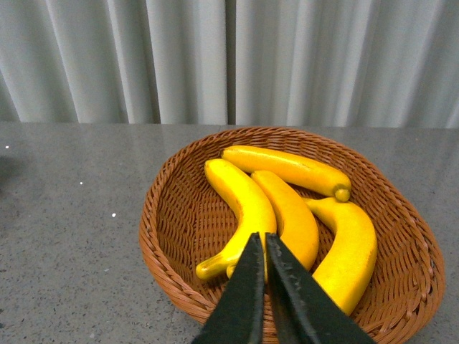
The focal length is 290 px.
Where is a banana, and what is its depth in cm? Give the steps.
Pixel: (310, 173)
Edges: (225, 148), (351, 187)
Size in the image = sqrt((351 - 225)^2 + (187 - 148)^2) = 132 px
Physical size ≈ 17.5 cm
Distance from the camera = focal length * physical size / size in the image = 290 * 17.5 / 132 = 38.4 cm
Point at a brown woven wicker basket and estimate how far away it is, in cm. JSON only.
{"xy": [188, 223], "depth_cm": 32.3}
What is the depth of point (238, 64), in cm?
59.7
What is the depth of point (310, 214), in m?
0.29
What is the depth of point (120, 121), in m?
0.70
